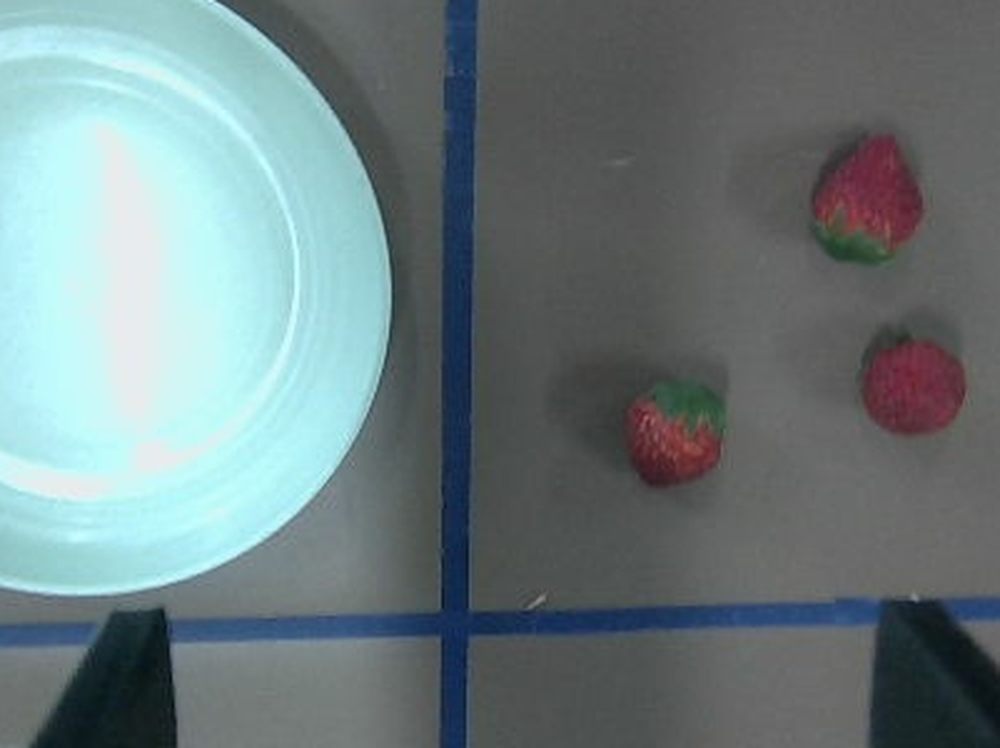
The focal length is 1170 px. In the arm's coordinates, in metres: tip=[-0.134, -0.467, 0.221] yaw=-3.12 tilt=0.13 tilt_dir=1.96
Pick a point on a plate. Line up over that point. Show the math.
Plate: at (53, 250)
Where the gripper would land: (455, 244)
Error right in the image ≈ -0.125 m
Error up in the image ≈ 0.003 m
Image right, in the arm's axes = (cos(yaw), sin(yaw)) = (cos(-3.12), sin(-3.12)) = (-1.000, -0.022)
Image up, in the arm's axes = (-sin(yaw), cos(yaw)) = (0.022, -1.000)
Move = error right · image right + error up · image up = -0.125 · (-1.000, -0.022) + 0.003 · (0.022, -1.000) = (0.125, 0.000) m
Target = tip + move = (-0.134, -0.467) + (0.125, 0.000) = (-0.009, -0.467) m
Distance to move = √(0.125² + 0.000²) = 0.125 m
Lined up already (within 0.02 m)? 0.125 ≥ 0.02, so no
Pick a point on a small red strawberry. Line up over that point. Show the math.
Small red strawberry: at (679, 417)
Where the gripper would land: (455, 244)
Error right in the image ≈ 0.069 m
Error up in the image ≈ -0.052 m
Image right, in the arm's axes = (cos(yaw), sin(yaw)) = (cos(-3.12), sin(-3.12)) = (-1.000, -0.022)
Image up, in the arm's axes = (-sin(yaw), cos(yaw)) = (0.022, -1.000)
Move = error right · image right + error up · image up = 0.069 · (-1.000, -0.022) + (-0.052) · (0.022, -1.000) = (-0.070, 0.050) m
Target = tip + move = (-0.134, -0.467) + (-0.070, 0.050) = (-0.204, -0.417) m
Distance to move = √((-0.070)² + 0.050²) = 0.086 m
Lined up already (within 0.02 m)? 0.086 ≥ 0.02, so no
